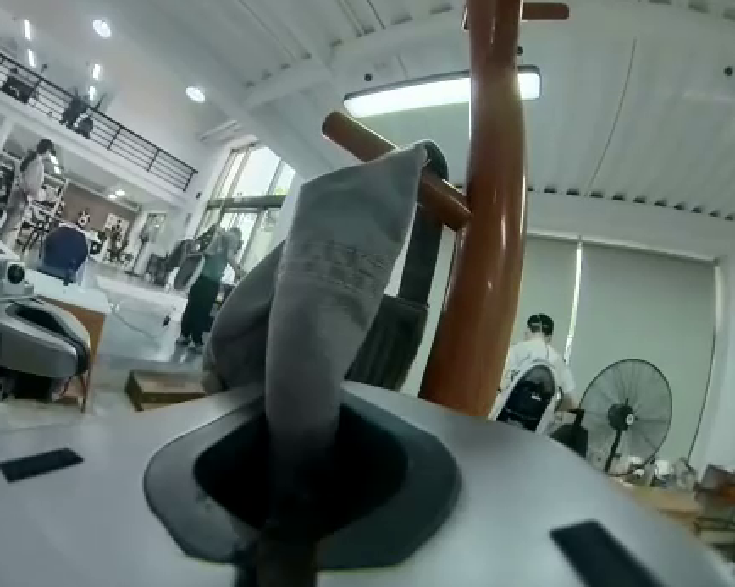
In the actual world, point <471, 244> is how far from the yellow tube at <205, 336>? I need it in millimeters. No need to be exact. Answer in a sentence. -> I can't find the yellow tube in this picture.
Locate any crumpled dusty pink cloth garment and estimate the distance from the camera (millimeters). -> I can't spot any crumpled dusty pink cloth garment.
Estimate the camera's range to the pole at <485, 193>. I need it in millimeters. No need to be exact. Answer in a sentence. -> From the lens, the pole at <485, 193> is about 114 mm away.
